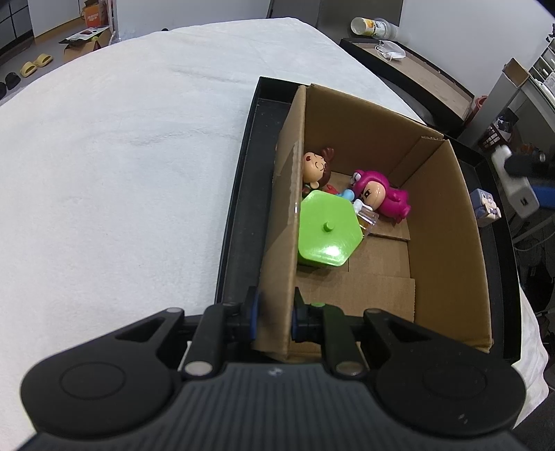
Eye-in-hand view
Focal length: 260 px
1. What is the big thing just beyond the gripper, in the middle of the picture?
An open cardboard box
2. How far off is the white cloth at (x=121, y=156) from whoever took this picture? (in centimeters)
22.8 centimeters
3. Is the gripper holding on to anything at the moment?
No, the gripper doesn't appear to be holding anything.
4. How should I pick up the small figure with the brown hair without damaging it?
Grip it gently around the body
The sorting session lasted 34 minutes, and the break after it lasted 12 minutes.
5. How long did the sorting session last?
34 minutes
